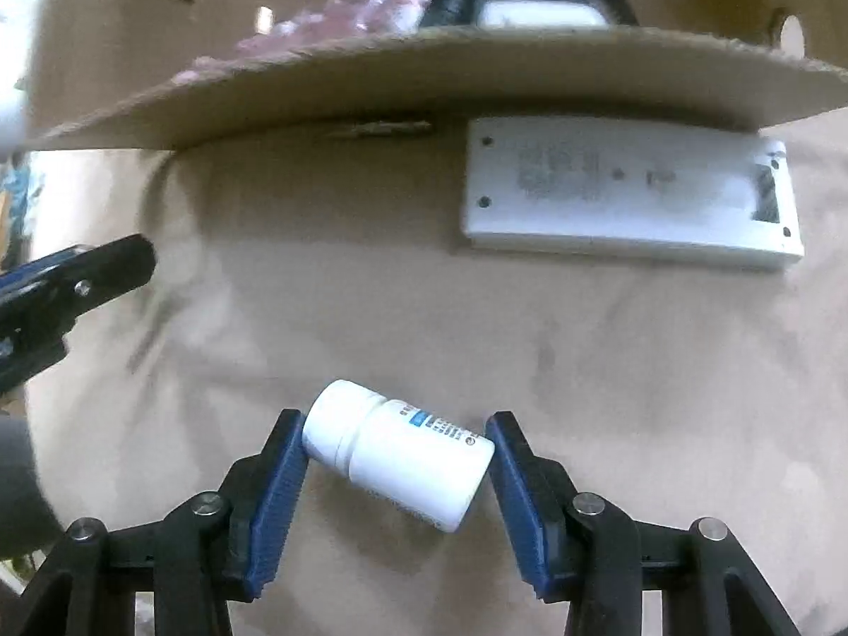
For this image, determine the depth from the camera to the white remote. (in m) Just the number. 0.125
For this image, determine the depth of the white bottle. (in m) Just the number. 0.098
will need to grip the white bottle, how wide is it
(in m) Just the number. 0.024
